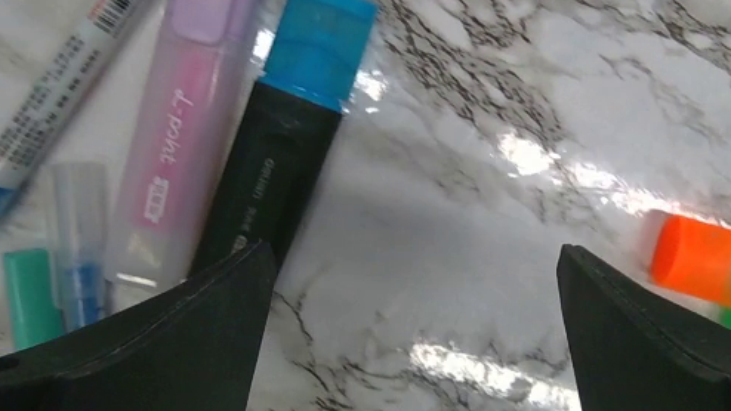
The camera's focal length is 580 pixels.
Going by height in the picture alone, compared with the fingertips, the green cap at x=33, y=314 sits lower.
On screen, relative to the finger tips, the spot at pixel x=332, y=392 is lower.
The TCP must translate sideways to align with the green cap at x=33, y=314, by 112 mm to the left.
